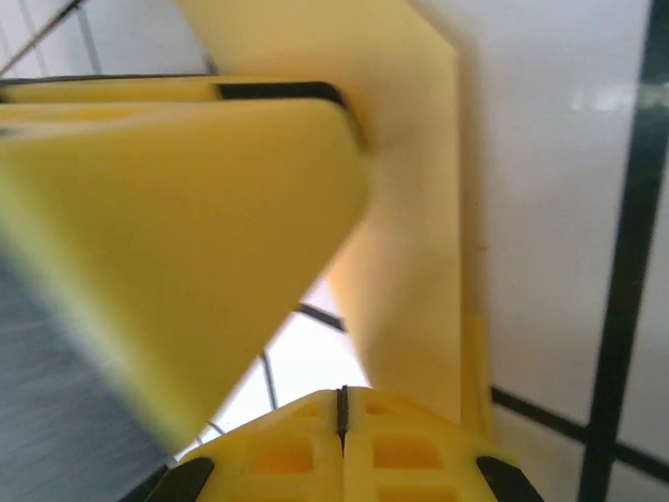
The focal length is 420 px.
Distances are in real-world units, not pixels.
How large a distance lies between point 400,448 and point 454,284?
0.03 m

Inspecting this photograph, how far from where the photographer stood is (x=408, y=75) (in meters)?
0.07

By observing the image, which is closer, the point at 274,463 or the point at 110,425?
the point at 110,425

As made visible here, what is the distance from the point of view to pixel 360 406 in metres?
0.08

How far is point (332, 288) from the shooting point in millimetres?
100

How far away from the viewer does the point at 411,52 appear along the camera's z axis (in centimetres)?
6.4

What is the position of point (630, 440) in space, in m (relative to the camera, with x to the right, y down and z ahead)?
(0.043, 0.028, 0.061)

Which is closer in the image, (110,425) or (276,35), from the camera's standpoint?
(110,425)

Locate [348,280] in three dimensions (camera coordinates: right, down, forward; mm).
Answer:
(3, 7, 94)

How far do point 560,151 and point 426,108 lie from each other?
21mm

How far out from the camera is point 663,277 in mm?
52

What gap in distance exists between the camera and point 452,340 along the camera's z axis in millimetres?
77

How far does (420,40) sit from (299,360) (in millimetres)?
95

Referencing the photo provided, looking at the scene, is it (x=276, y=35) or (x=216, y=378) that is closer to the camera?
(x=216, y=378)

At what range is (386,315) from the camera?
0.289ft

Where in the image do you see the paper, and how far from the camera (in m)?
(415, 208), 0.073 m

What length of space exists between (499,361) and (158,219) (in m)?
0.06

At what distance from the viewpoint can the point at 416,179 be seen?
7.1 centimetres
